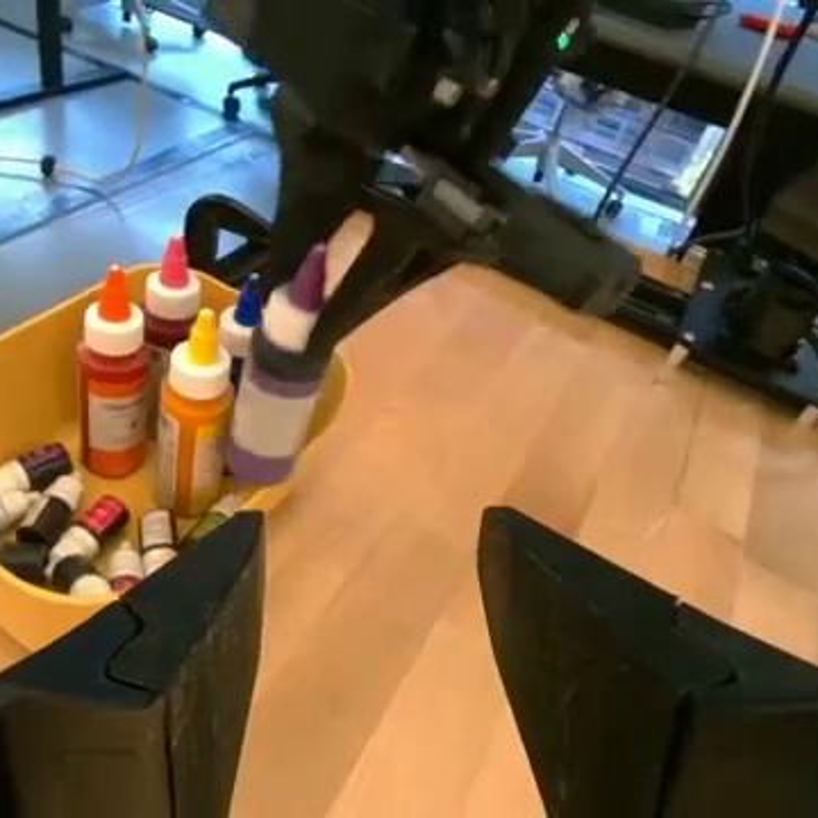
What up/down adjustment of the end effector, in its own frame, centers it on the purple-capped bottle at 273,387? Down by 0.039 m.
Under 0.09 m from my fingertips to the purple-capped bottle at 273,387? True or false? False.
